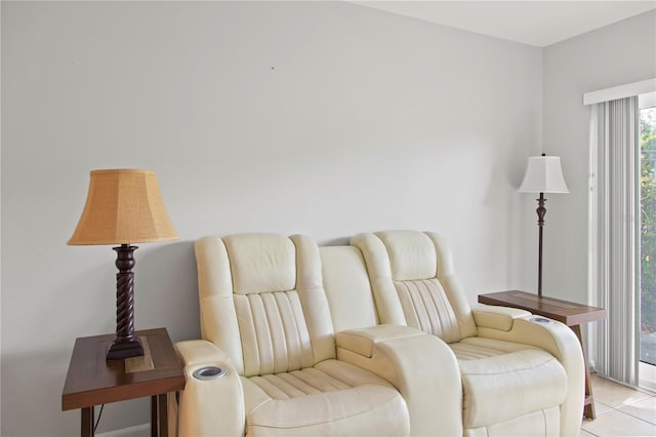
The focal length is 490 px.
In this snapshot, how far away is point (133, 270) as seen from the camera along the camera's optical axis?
8.20 ft

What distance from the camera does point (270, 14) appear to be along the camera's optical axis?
2.80 meters

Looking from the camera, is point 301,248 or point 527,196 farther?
point 527,196

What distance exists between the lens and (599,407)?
3.03m

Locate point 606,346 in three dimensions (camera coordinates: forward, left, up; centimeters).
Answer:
(346, -198, -91)

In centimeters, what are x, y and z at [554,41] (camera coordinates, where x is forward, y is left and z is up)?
(376, -174, 136)

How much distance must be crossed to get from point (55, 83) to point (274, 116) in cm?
111

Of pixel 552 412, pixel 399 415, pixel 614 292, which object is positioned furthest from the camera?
pixel 614 292

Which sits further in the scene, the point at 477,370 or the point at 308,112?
the point at 308,112

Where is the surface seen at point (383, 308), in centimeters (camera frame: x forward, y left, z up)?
(279, -32, -51)

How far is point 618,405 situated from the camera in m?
3.05

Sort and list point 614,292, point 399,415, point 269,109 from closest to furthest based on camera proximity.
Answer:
point 399,415 → point 269,109 → point 614,292

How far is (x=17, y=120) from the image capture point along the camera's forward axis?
2.23 metres

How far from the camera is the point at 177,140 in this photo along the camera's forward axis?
257 centimetres

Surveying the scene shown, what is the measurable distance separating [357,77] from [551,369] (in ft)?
6.59

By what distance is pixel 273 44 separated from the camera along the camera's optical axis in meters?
2.82

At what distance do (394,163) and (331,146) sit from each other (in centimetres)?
49

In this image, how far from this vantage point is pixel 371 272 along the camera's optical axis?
9.39 feet

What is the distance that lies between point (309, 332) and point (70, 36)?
6.10 ft

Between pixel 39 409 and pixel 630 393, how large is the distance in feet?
11.5

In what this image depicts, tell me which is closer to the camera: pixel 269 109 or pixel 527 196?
pixel 269 109

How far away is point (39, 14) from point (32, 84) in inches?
13.0

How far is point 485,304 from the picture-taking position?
331 cm
